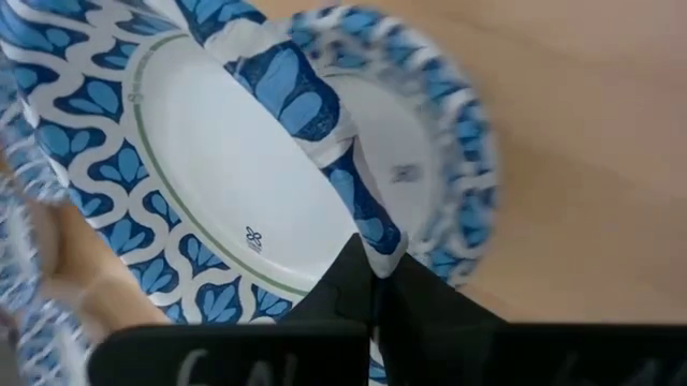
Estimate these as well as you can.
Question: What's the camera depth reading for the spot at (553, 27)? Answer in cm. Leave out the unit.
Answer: 18.8

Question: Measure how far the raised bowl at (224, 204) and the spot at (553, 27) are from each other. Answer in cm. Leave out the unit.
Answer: 19.7

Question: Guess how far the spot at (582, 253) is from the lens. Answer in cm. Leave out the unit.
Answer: 19.5

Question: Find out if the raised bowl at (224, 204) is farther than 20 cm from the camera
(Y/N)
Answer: N

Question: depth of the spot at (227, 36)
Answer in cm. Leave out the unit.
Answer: 7.2

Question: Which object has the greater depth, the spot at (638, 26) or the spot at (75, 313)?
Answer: spot at (75, 313)

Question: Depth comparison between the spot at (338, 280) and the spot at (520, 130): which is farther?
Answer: spot at (520, 130)

